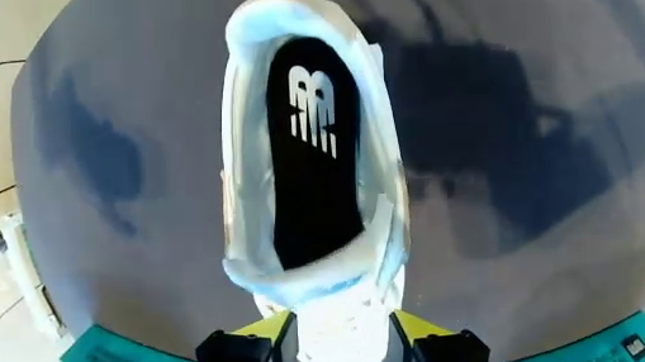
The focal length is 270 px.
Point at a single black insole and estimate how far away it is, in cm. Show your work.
Pixel: (313, 165)
Opposite edges: (271, 153), (356, 151)
Size in pixels = √((356 - 271)² + (153 - 151)²) = 85 px
Physical size ≈ 5.6 cm
Depth = focal length × physical size / size in pixels = 270 × 5.6 / 85 = 17.8 cm
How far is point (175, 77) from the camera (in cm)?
19.6
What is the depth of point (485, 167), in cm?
19.9
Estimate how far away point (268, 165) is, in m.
0.169
